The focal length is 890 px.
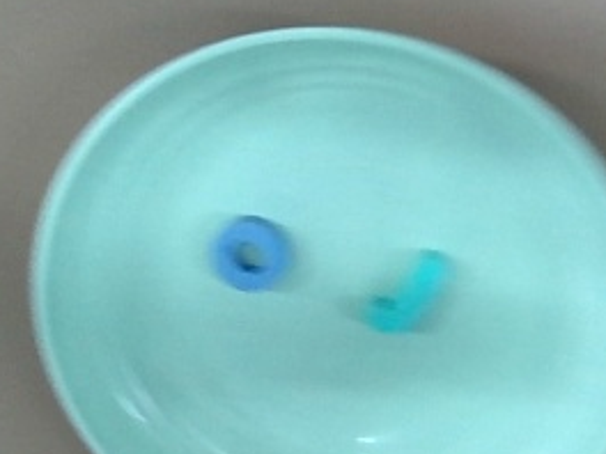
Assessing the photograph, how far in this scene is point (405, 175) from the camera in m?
0.28

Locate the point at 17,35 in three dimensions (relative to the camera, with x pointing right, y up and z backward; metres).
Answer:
(-0.087, 0.059, -0.298)

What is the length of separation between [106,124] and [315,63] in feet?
0.21

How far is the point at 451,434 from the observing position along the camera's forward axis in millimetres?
308

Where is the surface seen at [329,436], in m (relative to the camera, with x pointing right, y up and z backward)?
(0.010, -0.076, -0.320)

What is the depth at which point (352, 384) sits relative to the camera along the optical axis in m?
0.31

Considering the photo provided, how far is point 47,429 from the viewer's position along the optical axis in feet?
1.15

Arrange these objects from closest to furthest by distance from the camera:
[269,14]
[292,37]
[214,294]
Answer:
[292,37], [269,14], [214,294]

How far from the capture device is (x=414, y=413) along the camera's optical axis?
30.9cm

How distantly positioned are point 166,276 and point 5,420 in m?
0.10

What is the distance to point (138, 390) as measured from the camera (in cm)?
32.1

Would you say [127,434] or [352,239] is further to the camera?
[127,434]

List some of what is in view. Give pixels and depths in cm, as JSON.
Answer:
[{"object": "green plate", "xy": [148, 409], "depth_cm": 32.3}]

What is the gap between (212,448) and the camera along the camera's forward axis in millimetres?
327

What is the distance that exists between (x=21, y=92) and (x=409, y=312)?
0.14m

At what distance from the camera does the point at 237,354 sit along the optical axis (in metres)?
0.32

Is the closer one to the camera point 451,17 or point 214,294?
point 451,17

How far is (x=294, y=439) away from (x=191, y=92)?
129mm
